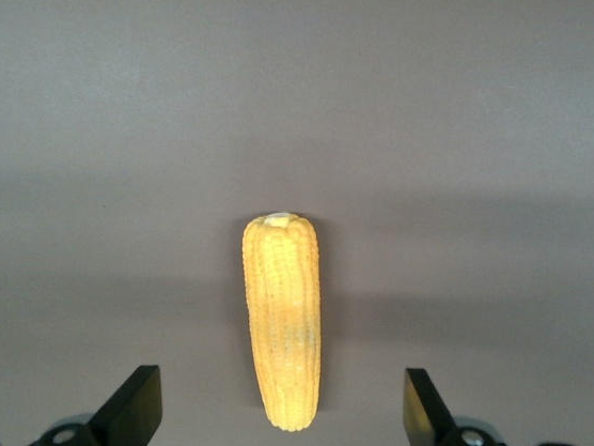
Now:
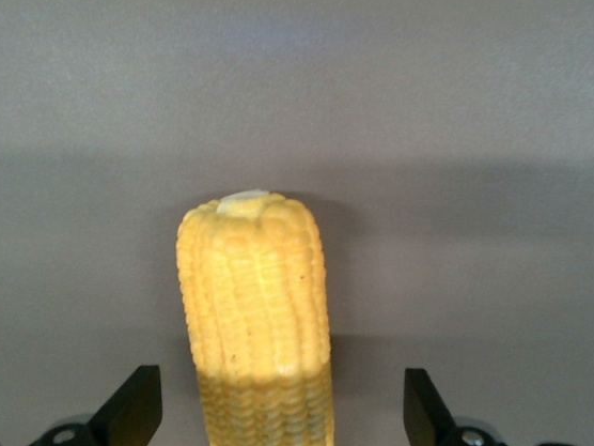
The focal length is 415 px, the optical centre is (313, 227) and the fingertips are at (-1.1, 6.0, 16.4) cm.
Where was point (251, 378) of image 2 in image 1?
[280, 307]
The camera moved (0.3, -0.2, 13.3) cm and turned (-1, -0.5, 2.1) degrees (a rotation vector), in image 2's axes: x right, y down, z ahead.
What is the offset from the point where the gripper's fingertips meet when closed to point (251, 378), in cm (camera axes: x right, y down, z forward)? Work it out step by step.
Same point in image 1: (280, 307)
Lens distortion: small
Without the rotation = (280, 307) rotated by (1, 0.5, -2.1) degrees = (287, 301)
Disparity in y = 301 − 378 = -77 px
Pixels from centre = 301 − 227 = 74 px
Depth = (focal length × move down − pixels from centre × move ahead) / disparity = (415 × (-0.2) − 74 × 13.3) / (-77) = (-83 − 984.2) / (-77) = -1067.2 / (-77) = 13.9 cm
Right of the camera = (x − centre x) × depth / focal length = (251 − 313) × 13.9 / 415 = -2.1 cm
Down from the camera = (y − centre y) × depth / focal length = (378 − 227) × 13.9 / 415 = 5.1 cm
Offset = (right, down, depth) − fingertips = (-2.1, 5.1, 13.9) − (-1.1, 6.0, 16.4) = (-1.0, -0.9, -2.5) cm
Between the fingers? maybe
